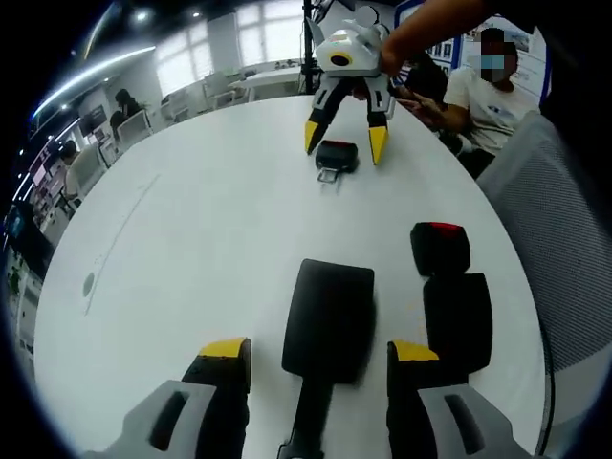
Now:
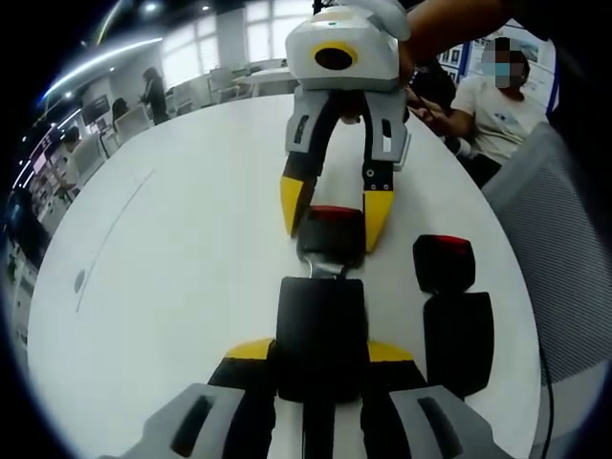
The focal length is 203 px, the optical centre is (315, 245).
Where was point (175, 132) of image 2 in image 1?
[176, 137]
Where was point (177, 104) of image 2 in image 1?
[174, 112]
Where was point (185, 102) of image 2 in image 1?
[181, 109]
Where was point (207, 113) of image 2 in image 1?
[207, 118]
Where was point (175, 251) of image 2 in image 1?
[185, 249]
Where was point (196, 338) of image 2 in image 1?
[208, 329]
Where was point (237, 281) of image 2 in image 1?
[246, 273]
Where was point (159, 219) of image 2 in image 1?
[167, 221]
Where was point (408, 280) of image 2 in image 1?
[408, 265]
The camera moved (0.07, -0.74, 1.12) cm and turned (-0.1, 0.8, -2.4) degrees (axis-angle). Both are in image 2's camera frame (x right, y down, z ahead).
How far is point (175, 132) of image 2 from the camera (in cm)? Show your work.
Same point in image 1: (176, 137)
Lens distortion: too large to triangulate
Depth: about 39.5 cm
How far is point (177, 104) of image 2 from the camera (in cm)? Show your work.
Same point in image 1: (174, 112)
Lens distortion: too large to triangulate
Depth: about 264.7 cm
